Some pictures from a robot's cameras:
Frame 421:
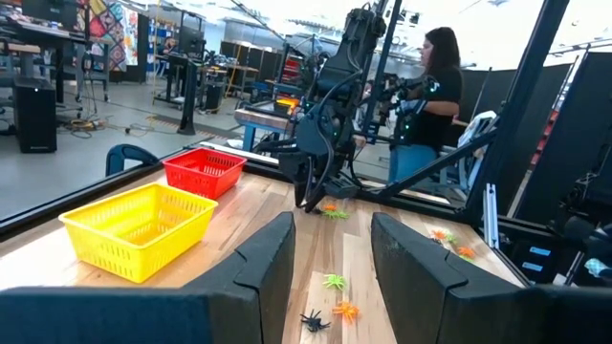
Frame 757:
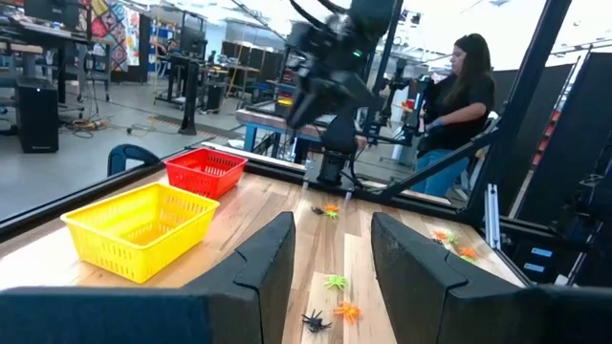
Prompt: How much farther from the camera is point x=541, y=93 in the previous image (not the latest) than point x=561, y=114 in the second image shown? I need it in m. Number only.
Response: 0.53

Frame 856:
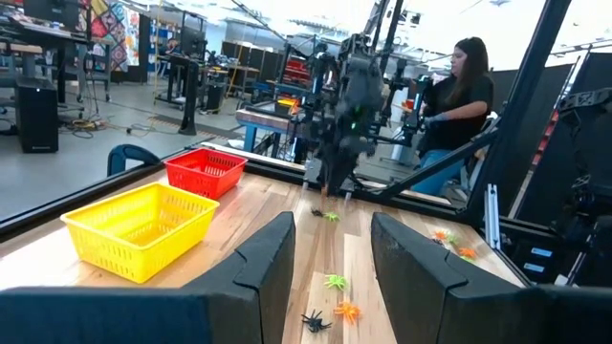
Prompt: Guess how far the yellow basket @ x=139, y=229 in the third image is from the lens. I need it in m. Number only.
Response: 0.43

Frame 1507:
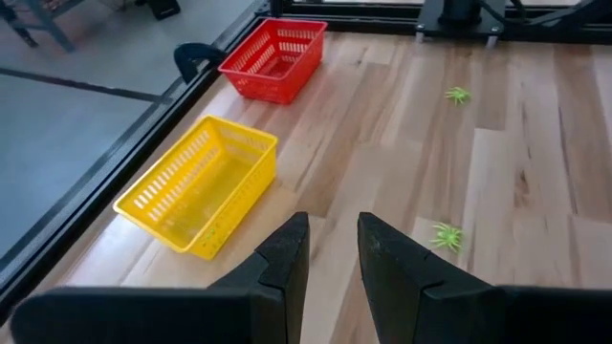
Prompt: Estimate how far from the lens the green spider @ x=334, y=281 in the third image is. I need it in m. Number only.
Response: 0.43

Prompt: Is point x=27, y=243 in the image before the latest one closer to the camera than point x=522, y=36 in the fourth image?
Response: yes

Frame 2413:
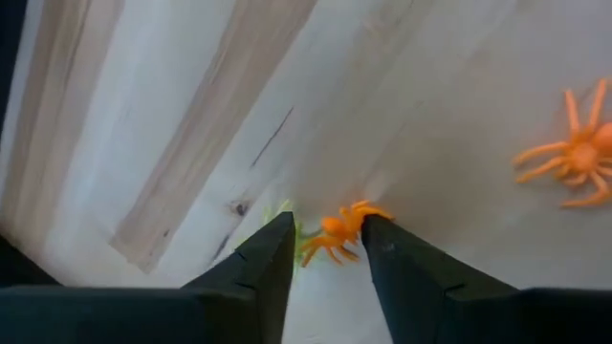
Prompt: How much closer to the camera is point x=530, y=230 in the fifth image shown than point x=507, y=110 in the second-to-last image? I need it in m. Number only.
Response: 0.30

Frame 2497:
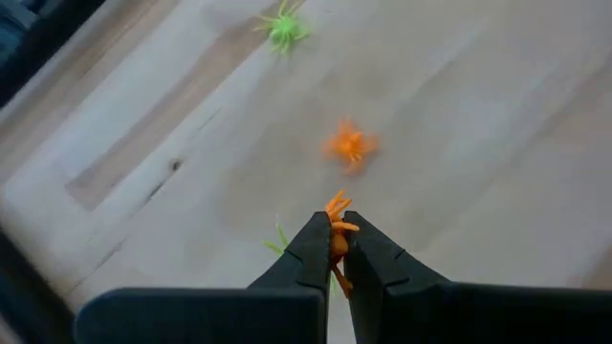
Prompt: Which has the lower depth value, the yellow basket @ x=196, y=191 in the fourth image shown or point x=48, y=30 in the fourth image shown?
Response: yellow basket @ x=196, y=191 in the fourth image shown

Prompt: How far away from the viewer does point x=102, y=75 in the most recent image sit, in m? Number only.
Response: 0.20

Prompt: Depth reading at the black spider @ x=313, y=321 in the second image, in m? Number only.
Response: 0.35

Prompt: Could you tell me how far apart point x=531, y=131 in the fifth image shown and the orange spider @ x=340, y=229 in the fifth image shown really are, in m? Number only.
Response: 0.06

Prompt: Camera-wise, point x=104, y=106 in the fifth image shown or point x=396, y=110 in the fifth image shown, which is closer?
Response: point x=396, y=110 in the fifth image shown

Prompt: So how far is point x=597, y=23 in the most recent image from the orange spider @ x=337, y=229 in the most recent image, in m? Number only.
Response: 0.20

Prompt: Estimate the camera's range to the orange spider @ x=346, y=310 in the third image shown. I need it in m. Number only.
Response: 0.37

